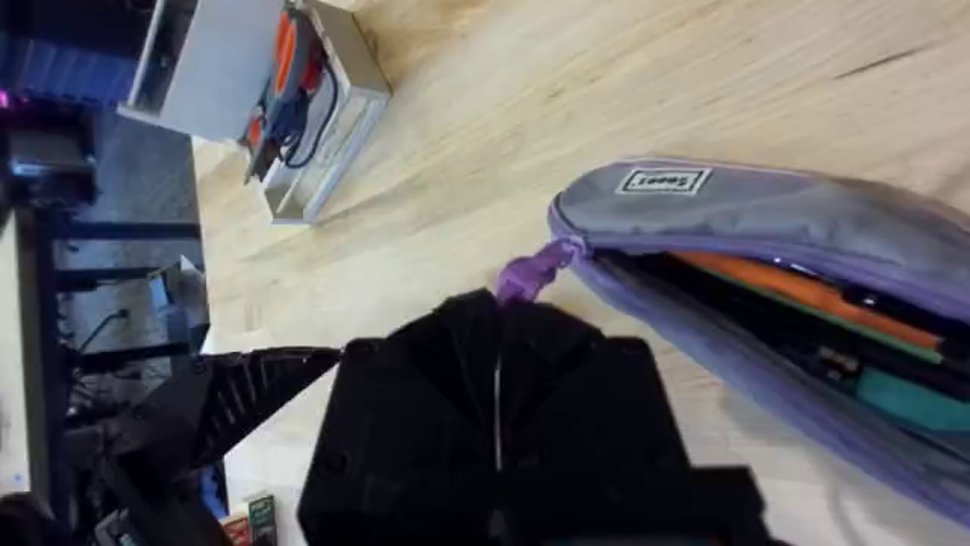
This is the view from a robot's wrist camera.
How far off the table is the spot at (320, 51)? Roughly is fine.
45 mm

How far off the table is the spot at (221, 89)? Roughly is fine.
80 mm

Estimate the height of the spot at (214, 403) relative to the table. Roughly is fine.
189 mm

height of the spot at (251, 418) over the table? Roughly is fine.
173 mm

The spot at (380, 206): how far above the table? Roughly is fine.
0 mm

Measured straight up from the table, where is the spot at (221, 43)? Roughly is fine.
94 mm

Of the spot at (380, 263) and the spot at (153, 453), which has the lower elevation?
the spot at (380, 263)

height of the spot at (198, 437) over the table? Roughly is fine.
196 mm

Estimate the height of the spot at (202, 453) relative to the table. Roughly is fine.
195 mm

